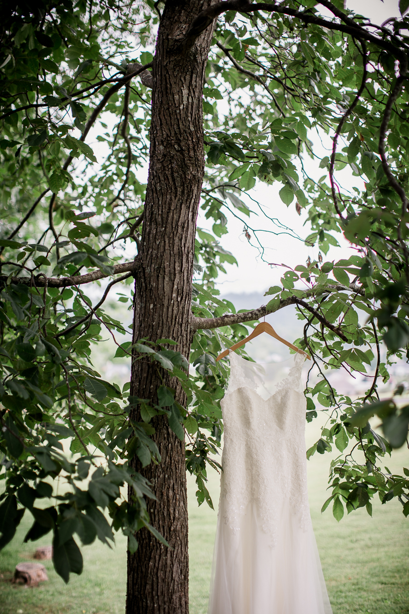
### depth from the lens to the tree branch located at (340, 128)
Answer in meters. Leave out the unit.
1.940

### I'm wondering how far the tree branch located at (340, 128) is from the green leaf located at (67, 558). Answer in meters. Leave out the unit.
1.940

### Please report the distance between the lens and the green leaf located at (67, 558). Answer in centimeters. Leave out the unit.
143.6

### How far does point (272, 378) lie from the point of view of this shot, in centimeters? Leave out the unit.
289.3

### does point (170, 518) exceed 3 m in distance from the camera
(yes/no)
no

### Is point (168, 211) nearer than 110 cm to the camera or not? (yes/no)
no

